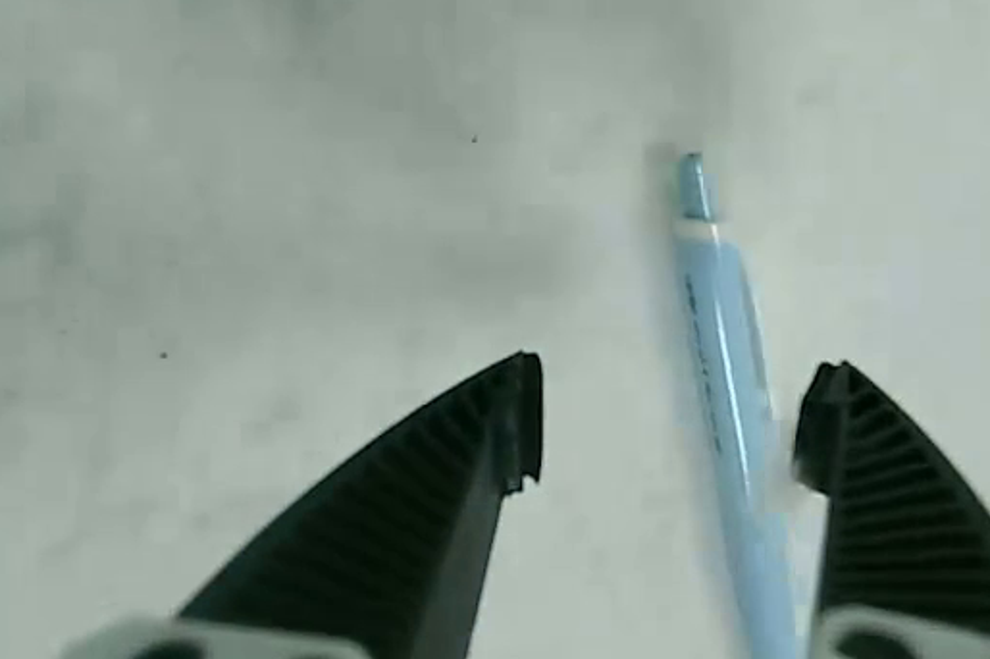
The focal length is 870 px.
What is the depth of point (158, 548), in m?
0.161
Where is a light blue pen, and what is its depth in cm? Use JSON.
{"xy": [730, 363], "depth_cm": 17.4}
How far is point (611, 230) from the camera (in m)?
0.161
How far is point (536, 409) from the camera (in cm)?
12.9
